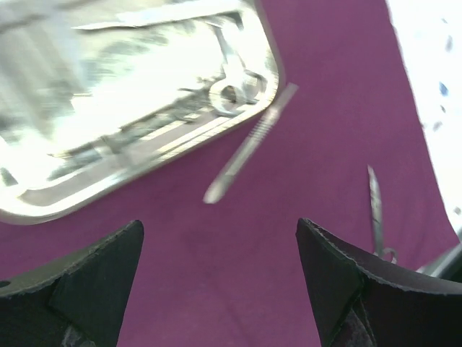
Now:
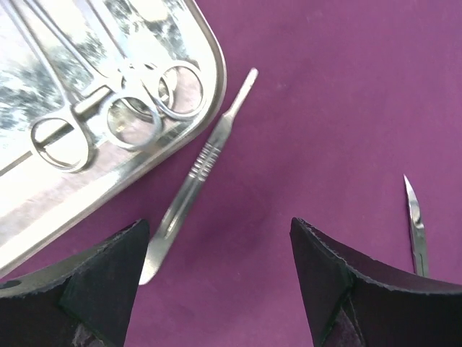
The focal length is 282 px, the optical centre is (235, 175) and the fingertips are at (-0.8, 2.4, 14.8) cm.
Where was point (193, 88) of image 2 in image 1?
[261, 87]
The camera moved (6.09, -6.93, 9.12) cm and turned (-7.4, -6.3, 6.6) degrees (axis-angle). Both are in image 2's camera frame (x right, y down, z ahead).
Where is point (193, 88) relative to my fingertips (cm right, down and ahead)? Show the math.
In image 1: (261, 87)
Lens distortion: small
With the camera's turn undone = (261, 87) rotated by (7.4, 6.3, -6.6) degrees = (282, 39)
Disparity in x = 282 - 193 = 89 px
Pixels from centre = 282 - 235 = 47 px
Depth = (focal length × move right - pixels from centre × move ahead) / disparity = (282 × 6.09 - 47 × 9.12) / 89 = (1717.38 - 428.64) / 89 = 1288.74 / 89 = 14.5 cm
Right of the camera = (x - centre x) × depth / focal length = (193 - 235) × 14.5 / 282 = -2.2 cm
Down from the camera = (y - centre y) × depth / focal length = (88 - 175) × 14.5 / 282 = -4.5 cm
Offset = (right, down, depth) - fingertips = (-2.2, -4.5, 14.5) - (-0.8, 2.4, 14.8) = (-1.4, -6.9, -0.3) cm
Is that point where the fingertips would close? no
